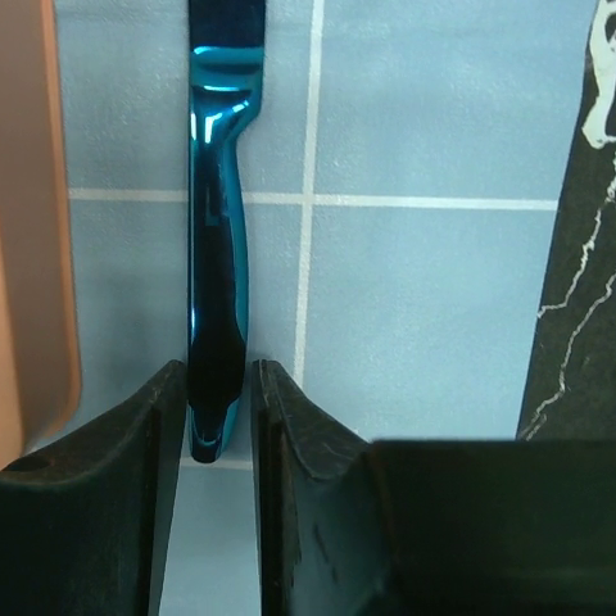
**Question:** How far must you still advance to be level with the knife? Report lengths in millimetres. Return JSON.
**Answer:** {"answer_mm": 52}

**Question:** what's the side-to-side gap from the fingers to the knife
Report lengths in millimetres. Return JSON. Positive means left.
**Answer:** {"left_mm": -4}

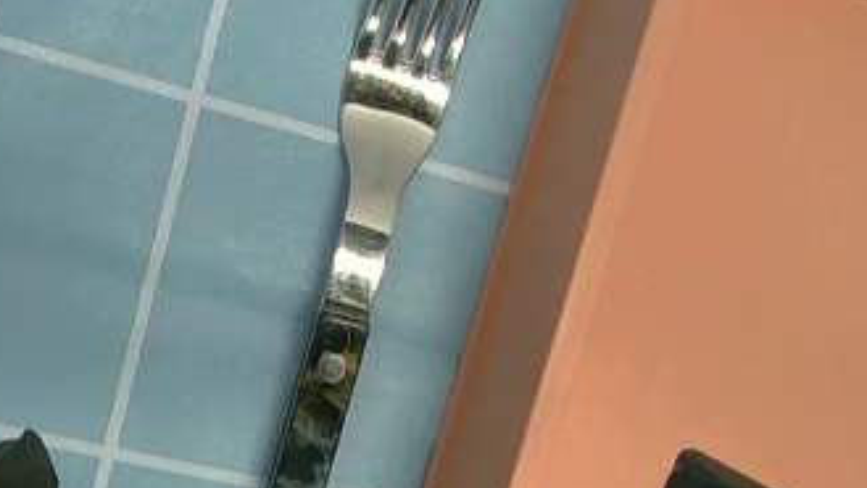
**Question:** How far must you still advance to be level with the tray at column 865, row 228? Report lengths in millimetres. Return JSON.
**Answer:** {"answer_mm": 102}

**Question:** what's the side-to-side gap from the fingers to the fork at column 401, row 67
Report lengths in millimetres. Return JSON. Use signs: + is left.
**Answer:** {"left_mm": -10}

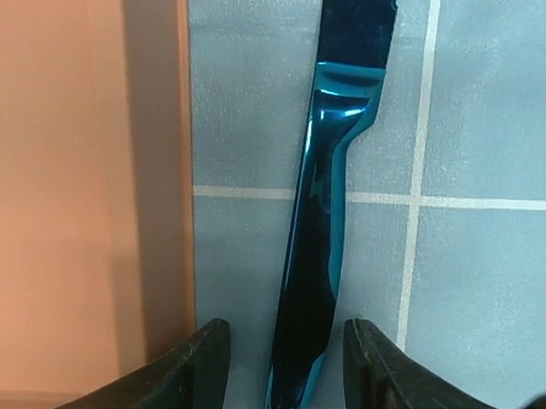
**Question:** How far must you still advance to be level with the knife? Report lengths in millimetres. Return JSON.
**Answer:** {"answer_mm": 53}

**Question:** what's the side-to-side gap from the fingers to the knife
Report lengths in millimetres. Return JSON. Use signs: + is left.
**Answer:** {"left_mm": -21}

